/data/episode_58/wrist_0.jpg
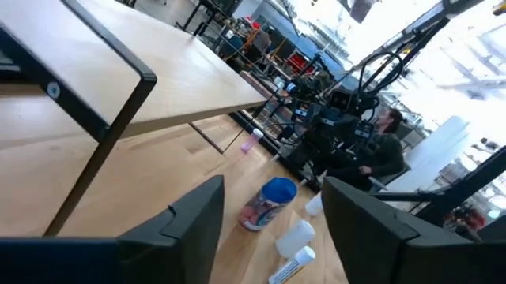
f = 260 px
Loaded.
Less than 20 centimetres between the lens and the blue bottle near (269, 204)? no
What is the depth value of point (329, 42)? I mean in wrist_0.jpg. 364 centimetres
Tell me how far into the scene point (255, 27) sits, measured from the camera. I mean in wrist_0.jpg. 361 centimetres
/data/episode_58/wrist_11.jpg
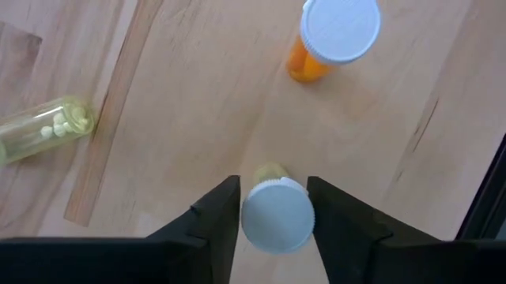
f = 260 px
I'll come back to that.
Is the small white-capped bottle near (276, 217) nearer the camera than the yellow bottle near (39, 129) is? yes
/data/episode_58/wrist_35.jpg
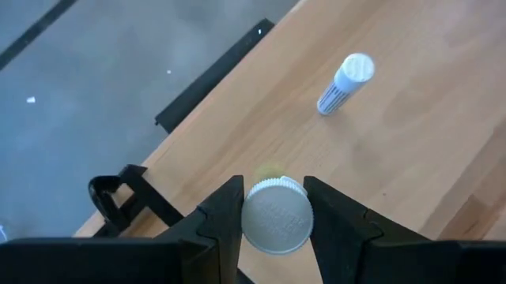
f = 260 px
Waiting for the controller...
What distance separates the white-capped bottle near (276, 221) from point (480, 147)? 22 centimetres
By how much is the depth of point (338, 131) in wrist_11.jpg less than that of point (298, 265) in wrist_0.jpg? 16 centimetres
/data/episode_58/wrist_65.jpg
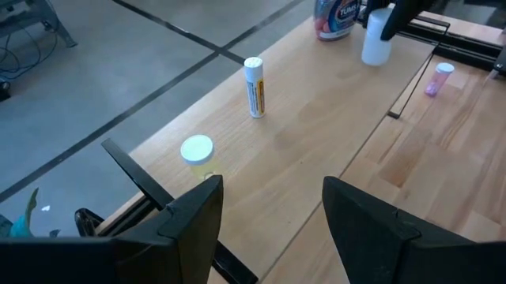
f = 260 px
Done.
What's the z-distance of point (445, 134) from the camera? 45 centimetres
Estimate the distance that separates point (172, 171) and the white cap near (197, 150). 8 centimetres
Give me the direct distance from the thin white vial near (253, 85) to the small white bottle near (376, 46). 18 centimetres
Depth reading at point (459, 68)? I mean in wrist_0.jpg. 340 centimetres
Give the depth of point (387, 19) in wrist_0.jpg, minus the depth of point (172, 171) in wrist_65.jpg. 309 centimetres
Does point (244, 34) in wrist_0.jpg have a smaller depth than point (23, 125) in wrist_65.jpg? no
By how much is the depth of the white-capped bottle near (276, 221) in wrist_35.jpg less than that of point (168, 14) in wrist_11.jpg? 6 centimetres
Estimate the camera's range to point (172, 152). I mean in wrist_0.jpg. 42 centimetres
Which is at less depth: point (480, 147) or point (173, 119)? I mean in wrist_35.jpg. point (480, 147)
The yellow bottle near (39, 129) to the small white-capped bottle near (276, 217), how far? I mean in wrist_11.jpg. 15 centimetres
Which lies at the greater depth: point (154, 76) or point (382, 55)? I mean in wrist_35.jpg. point (154, 76)
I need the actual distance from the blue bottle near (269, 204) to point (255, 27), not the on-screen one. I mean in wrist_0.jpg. 368 centimetres
